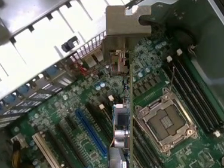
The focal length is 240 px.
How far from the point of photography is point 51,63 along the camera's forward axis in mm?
253

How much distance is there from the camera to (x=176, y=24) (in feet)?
1.255

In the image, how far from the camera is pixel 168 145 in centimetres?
39.4

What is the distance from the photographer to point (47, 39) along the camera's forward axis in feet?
1.397

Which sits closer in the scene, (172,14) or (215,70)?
(172,14)

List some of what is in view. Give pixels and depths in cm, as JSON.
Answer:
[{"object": "gpu", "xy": [120, 136], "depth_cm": 16.2}]

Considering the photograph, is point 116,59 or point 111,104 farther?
point 111,104

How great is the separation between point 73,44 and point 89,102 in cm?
15.9

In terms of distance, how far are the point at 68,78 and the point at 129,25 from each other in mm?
212

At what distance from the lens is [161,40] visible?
0.410 meters

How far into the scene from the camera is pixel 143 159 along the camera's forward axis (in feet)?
1.282

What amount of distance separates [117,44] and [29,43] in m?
0.314

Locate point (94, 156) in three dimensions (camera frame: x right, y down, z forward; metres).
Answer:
(-0.029, 0.122, 0.389)

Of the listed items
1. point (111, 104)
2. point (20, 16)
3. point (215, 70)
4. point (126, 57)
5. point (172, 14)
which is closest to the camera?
point (126, 57)

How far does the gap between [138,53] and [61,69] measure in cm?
16.0

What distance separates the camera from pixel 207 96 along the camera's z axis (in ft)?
1.324

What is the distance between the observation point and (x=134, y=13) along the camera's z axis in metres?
0.147

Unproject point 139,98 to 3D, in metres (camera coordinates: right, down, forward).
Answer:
(0.046, 0.025, 0.401)
